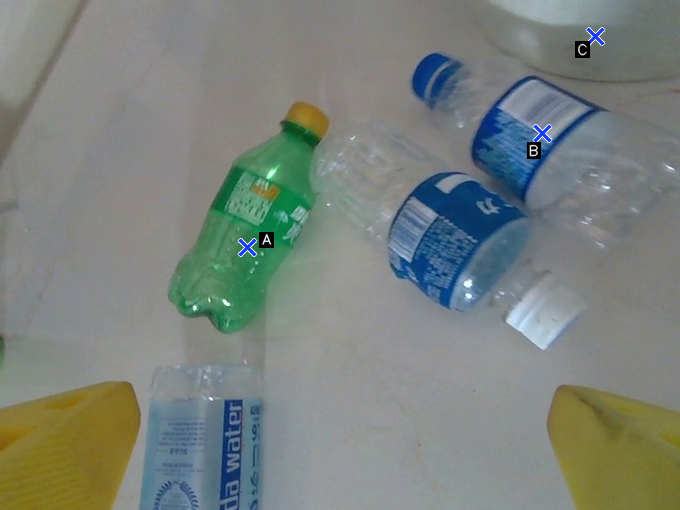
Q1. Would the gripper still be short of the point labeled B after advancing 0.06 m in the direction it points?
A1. yep

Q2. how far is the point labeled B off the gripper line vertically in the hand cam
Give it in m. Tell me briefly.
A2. A correction of 0.036 m up.

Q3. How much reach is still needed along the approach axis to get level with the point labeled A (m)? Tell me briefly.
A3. Approximately 0.167 m.

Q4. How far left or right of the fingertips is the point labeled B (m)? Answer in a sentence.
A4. It comes to 0.093 m right.

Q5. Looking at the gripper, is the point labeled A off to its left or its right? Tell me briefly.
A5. Left, judging by the image.

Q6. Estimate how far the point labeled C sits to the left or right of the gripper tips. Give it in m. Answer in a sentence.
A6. My estimate is 0.130 m right.

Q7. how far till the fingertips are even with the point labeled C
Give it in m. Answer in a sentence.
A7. I'd say 0.175 m.

